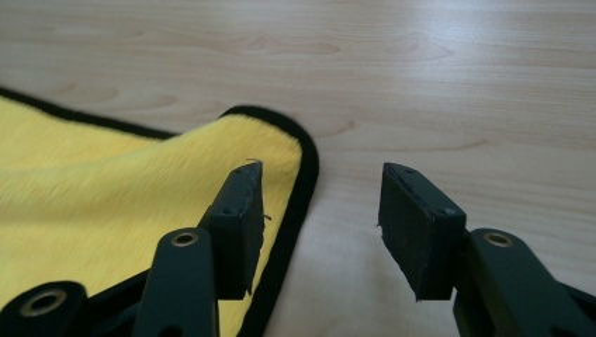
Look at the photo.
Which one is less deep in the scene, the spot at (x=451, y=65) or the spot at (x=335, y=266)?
the spot at (x=335, y=266)
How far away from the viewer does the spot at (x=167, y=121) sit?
around 0.195m
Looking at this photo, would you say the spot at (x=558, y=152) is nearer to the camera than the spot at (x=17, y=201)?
yes
